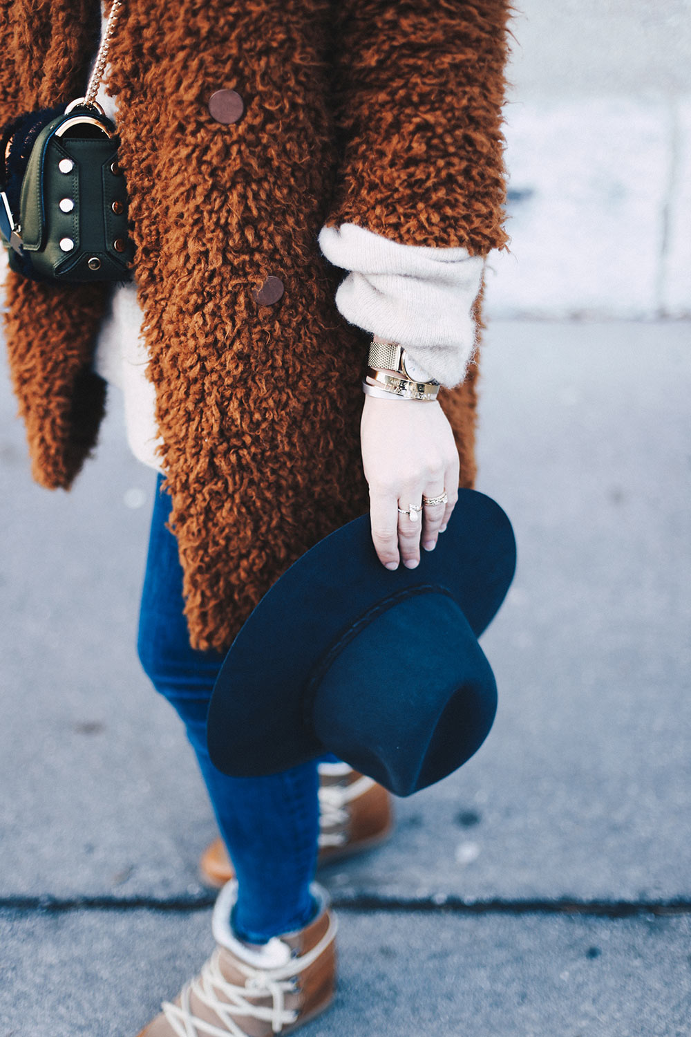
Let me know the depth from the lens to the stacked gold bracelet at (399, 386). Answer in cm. 94.3
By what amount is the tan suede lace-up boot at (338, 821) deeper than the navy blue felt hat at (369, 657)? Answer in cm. 46.0
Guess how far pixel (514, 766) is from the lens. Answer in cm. 161.9
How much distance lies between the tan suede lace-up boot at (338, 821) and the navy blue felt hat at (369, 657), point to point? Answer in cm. 53.1
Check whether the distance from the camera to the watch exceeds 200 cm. no
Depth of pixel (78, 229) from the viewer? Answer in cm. 93.7
